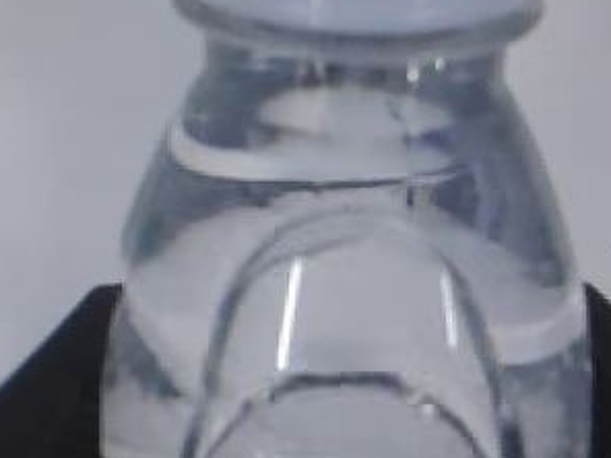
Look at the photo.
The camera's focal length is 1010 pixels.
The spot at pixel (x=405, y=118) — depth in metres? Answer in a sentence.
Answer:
Looking through the camera, the spot at pixel (x=405, y=118) is about 0.282 meters away.
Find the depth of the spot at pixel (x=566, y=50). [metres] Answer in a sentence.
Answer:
The distance between the lens and the spot at pixel (x=566, y=50) is 0.274 meters.
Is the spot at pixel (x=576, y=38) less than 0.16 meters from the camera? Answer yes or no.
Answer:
No.
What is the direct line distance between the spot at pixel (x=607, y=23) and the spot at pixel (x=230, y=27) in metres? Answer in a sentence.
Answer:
The straight-line distance between the spot at pixel (x=607, y=23) and the spot at pixel (x=230, y=27) is 0.104 meters.
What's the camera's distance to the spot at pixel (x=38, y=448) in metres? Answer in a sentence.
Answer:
The spot at pixel (x=38, y=448) lies at roughly 0.087 meters from the camera.
